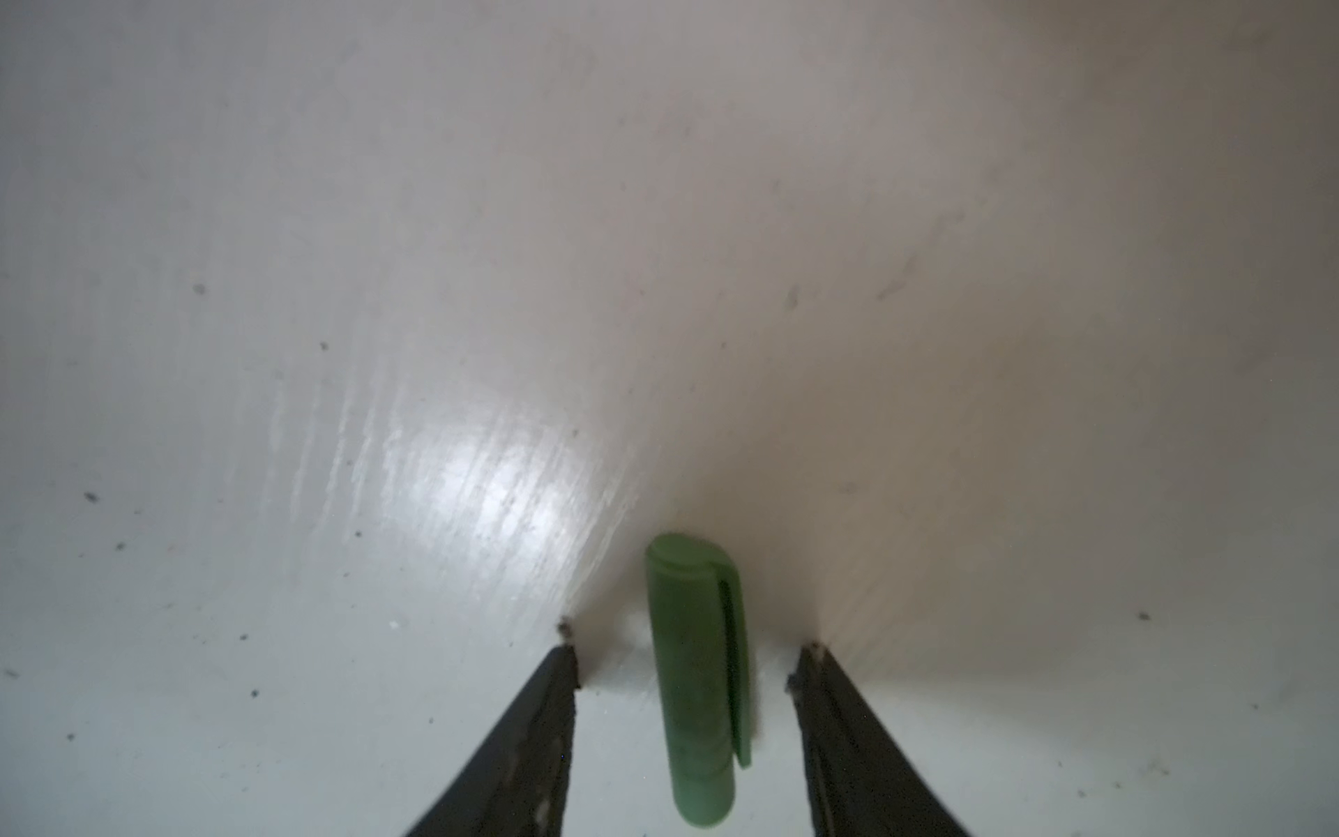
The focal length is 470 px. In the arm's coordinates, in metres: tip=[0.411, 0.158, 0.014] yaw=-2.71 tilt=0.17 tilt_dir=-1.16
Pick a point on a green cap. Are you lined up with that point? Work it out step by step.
Green cap: at (696, 674)
Going straight down, the gripper lands at: (681, 673)
Offset right in the picture ≈ 0.002 m
Offset up in the picture ≈ 0.008 m
Picture right, in the arm's axes = (cos(yaw), sin(yaw)) = (cos(-2.71), sin(-2.71)) = (-0.908, -0.418)
Picture up, in the arm's axes = (-sin(yaw), cos(yaw)) = (0.418, -0.908)
Move = offset right × picture right + offset up × picture up = 0.002 × (-0.908, -0.418) + 0.008 × (0.418, -0.908) = (0.002, -0.008) m
Goal = tip + move = (0.411, 0.158) + (0.002, -0.008) = (0.413, 0.150) m
Distance to move = √(0.002² + (-0.008)²) = 0.008 m
Lined up (within 0.02 m)? 0.008 < 0.02, so yes
